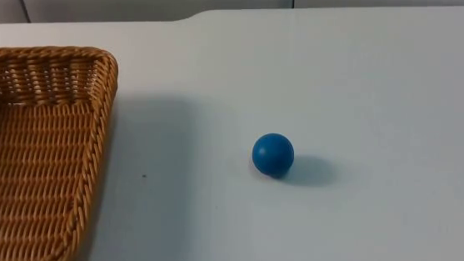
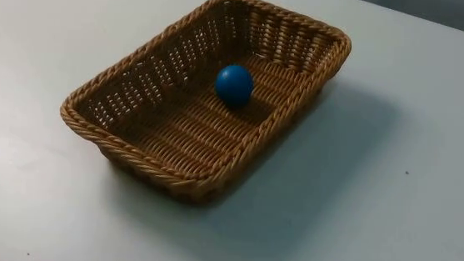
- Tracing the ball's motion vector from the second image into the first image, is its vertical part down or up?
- down
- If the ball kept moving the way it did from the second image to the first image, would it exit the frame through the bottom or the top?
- the bottom
